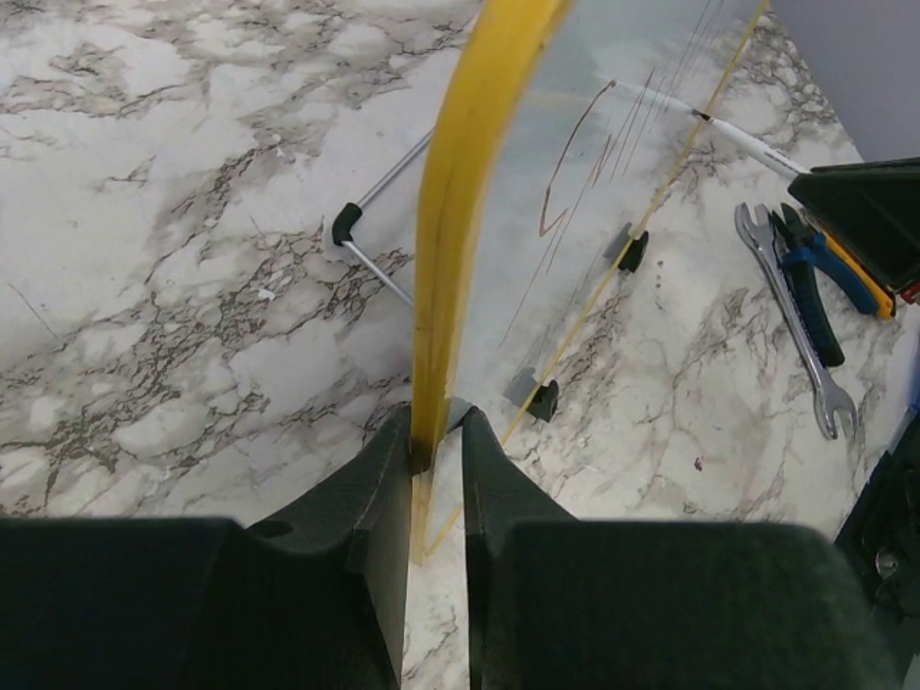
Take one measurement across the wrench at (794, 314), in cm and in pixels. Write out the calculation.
Actual size ≈ 18.3 cm
Opposite edges: (756, 222), (835, 412)
Size in pixels = sqrt((835 - 756)^2 + (412 - 222)^2) = 206 px
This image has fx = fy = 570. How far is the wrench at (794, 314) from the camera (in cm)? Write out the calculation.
Distance = focal length * actual size / size in pixels = 570 * 18.3 / 206 = 50.6 cm
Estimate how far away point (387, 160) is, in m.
0.354
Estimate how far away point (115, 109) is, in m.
0.291
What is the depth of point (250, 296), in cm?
29.9
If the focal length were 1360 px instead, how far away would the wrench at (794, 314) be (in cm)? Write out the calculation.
Distance = focal length * actual size / size in pixels = 1360 * 18.3 / 206 = 120.8 cm
